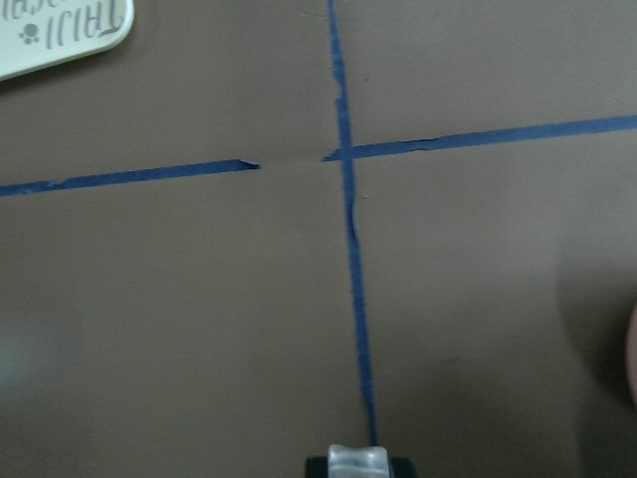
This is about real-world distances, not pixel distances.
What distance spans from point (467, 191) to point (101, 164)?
316 millimetres

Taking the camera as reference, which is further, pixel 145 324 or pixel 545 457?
pixel 145 324

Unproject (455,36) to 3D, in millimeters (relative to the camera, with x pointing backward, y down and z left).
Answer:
(-359, -157, -106)

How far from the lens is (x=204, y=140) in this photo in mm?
394

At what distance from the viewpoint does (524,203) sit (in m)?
0.35

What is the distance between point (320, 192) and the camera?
378 millimetres

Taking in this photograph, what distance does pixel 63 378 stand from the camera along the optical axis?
1.377 ft

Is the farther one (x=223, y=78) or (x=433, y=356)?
(x=223, y=78)

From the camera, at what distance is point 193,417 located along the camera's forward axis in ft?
1.31

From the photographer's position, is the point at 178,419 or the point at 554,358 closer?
the point at 554,358

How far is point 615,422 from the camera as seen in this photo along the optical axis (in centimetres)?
34.0

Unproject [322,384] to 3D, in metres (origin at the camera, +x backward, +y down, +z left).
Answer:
(-0.380, 0.122, -0.003)

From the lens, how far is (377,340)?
0.37m

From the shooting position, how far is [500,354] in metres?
0.36

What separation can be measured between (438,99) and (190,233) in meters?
0.23

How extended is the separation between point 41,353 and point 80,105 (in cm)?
23.0

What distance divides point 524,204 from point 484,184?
0.03 meters

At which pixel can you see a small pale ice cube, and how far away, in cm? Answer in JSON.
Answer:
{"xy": [358, 463], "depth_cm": 15.5}
